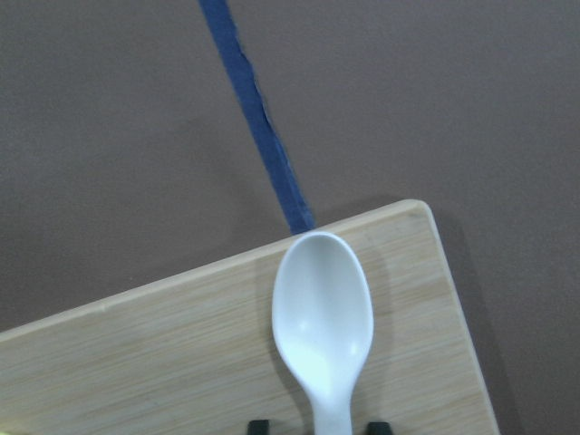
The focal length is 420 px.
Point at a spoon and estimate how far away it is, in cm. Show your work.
Pixel: (321, 299)
Edges: (274, 333), (372, 333)
Apparent size = 372 - 274 = 98 px
Real size ≈ 3.2 cm
Depth = focal length · real size / apparent size = 420 · 3.2 / 98 = 13.7 cm
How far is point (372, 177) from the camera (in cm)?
16.0
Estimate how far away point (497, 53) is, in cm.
15.8
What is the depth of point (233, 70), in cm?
15.8
